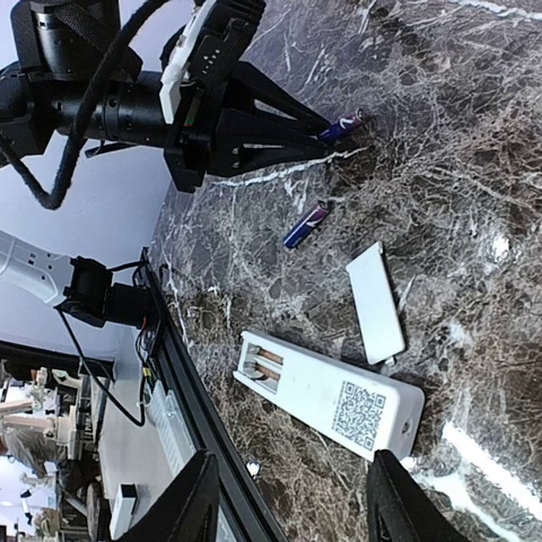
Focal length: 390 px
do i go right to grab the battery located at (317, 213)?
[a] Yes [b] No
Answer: a
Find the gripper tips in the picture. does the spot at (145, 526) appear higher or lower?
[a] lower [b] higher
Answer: a
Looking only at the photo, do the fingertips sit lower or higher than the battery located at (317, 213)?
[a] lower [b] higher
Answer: a
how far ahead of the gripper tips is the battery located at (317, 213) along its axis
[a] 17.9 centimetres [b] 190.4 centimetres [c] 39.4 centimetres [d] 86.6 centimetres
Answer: a
